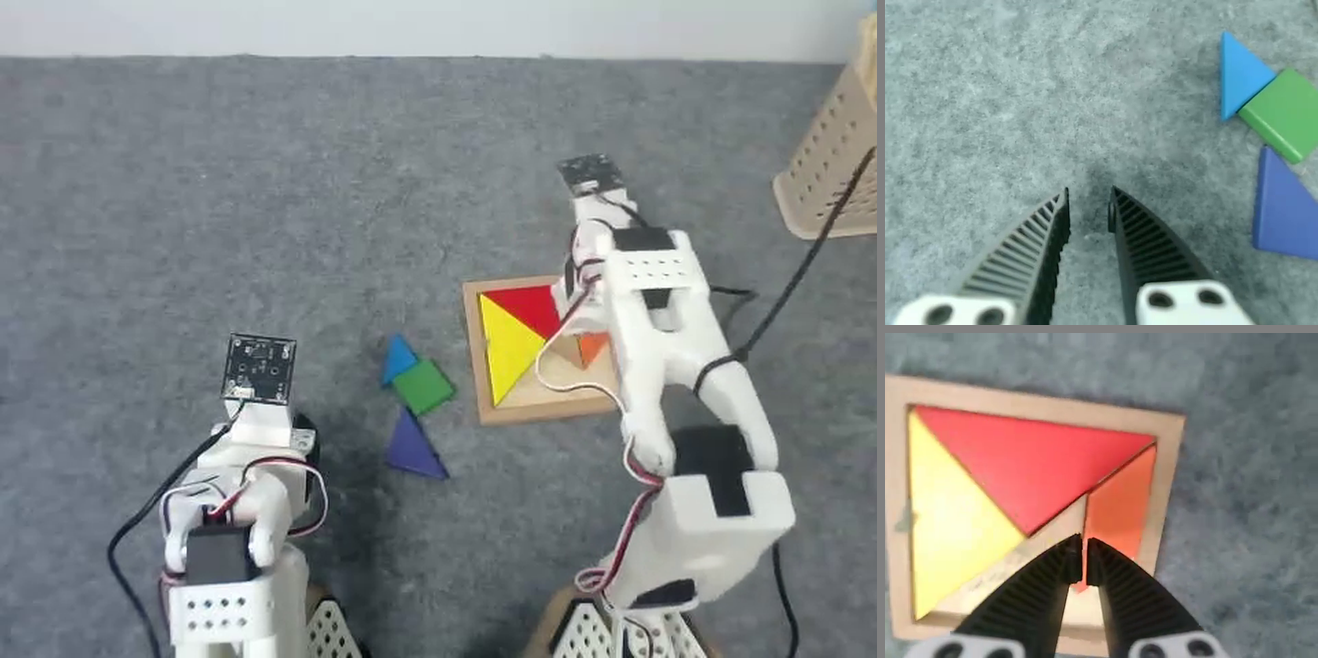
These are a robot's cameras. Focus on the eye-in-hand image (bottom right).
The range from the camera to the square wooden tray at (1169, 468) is 130 mm.
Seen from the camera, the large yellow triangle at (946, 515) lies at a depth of 132 mm.
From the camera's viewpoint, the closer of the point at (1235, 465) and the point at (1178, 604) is the point at (1178, 604).
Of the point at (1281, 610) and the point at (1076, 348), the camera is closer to the point at (1076, 348).
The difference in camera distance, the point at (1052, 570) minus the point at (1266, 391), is -23 mm.
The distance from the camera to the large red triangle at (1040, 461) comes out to 126 mm.
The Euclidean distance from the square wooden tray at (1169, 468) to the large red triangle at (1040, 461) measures 54 mm.
